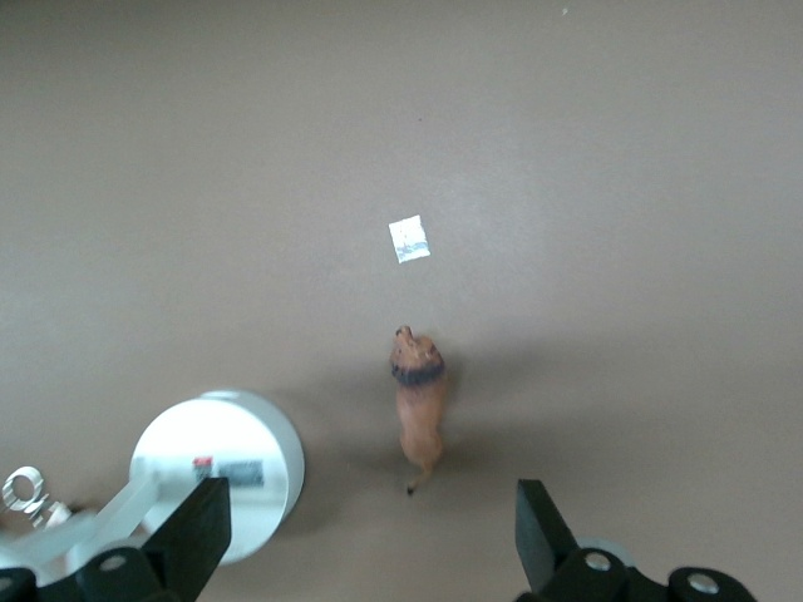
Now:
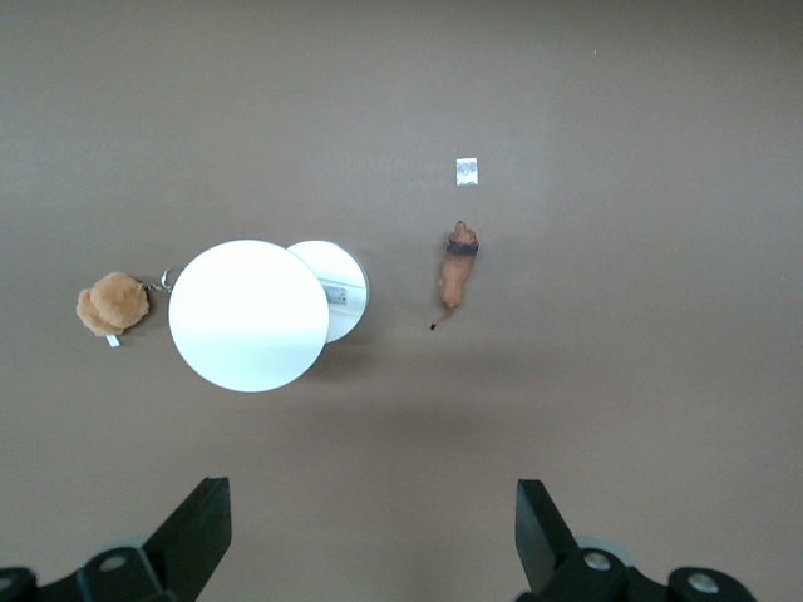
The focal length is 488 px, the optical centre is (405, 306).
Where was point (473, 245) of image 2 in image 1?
[430, 365]
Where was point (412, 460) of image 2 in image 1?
out of view
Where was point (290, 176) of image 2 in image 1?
[154, 304]
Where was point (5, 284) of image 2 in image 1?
out of view
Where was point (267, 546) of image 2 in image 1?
out of view
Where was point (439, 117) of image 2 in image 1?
[349, 167]
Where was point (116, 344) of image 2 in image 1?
out of view
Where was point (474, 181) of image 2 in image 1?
[424, 250]
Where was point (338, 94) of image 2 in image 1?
[195, 172]
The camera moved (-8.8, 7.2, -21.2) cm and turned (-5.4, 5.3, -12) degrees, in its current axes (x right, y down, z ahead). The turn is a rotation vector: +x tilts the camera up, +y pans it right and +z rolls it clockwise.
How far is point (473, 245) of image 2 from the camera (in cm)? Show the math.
Match in image 1: (430, 365)
Lens distortion: small
Without the rotation = (430, 365) rotated by (5.4, -5.3, 12) degrees = (377, 318)
Parallax in x = 377 - 473 = -96 px
Pixels from centre = 377 - 405 = -28 px
Depth = (focal length * move right - pixels from centre * move ahead) / parallax = (488 * (-8.8) - (-28) * (-21.2)) / (-96) = (-4294.4 - 593.6) / (-96) = -4888 / (-96) = 50.9 cm
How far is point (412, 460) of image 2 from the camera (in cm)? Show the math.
Match in image 1: out of view, so can't triangulate
Depth ≈ 60.8 cm
